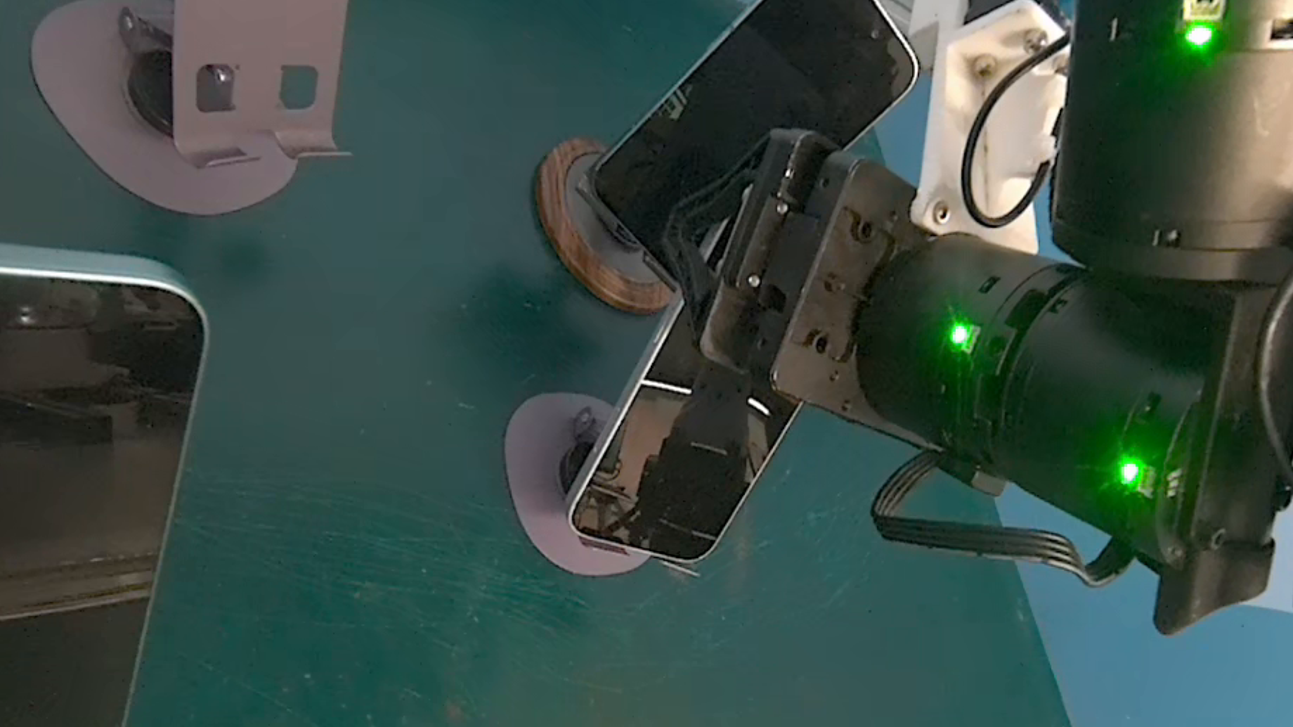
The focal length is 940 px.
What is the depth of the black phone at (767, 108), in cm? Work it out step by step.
True span: about 14.2 cm
Endpoints: (635, 242), (876, 0)
Span in pixels = sqrt((876 - 635)^2 + (242 - 0)^2) = 342 px
Depth = focal length * true span / span in pixels = 940 * 14.2 / 342 = 39.0 cm
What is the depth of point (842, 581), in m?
0.530
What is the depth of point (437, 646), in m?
0.348
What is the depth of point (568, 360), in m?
0.440
